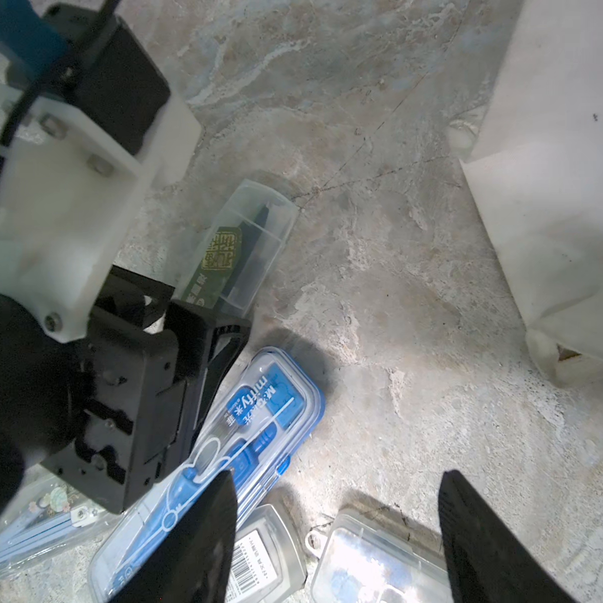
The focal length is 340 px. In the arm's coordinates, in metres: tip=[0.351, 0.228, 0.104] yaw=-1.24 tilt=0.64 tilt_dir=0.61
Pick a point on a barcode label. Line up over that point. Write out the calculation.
Barcode label: pixel (251, 570)
Where the gripper would land: (367, 422)
Offset right in the picture ≈ -0.065 m
Offset up in the picture ≈ -0.075 m
Picture right, in the arm's axes = (cos(yaw), sin(yaw)) = (cos(-1.24), sin(-1.24)) = (0.325, -0.946)
Picture up, in the arm's axes = (-sin(yaw), cos(yaw)) = (0.946, 0.325)
Move = offset right × picture right + offset up × picture up = -0.065 × (0.325, -0.946) + (-0.075) × (0.946, 0.325) = (-0.092, 0.037) m
Goal = tip + move = (0.351, 0.228) + (-0.092, 0.037) = (0.259, 0.265) m
Distance to move = √((-0.092)² + 0.037²) = 0.099 m
Already lined up (within 0.02 m)? 0.099 ≥ 0.02, so no
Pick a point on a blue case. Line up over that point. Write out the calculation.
Blue case: pixel (261, 421)
Where the gripper would land: (367, 422)
Offset right in the picture ≈ -0.056 m
Offset up in the picture ≈ 0.001 m
Picture right, in the arm's axes = (cos(yaw), sin(yaw)) = (cos(-1.24), sin(-1.24)) = (0.325, -0.946)
Picture up, in the arm's axes = (-sin(yaw), cos(yaw)) = (0.946, 0.325)
Move = offset right × picture right + offset up × picture up = -0.056 × (0.325, -0.946) + 0.001 × (0.946, 0.325) = (-0.017, 0.053) m
Goal = tip + move = (0.351, 0.228) + (-0.017, 0.053) = (0.334, 0.281) m
Distance to move = √((-0.017)² + 0.053²) = 0.056 m
Already lined up (within 0.02 m)? 0.056 ≥ 0.02, so no
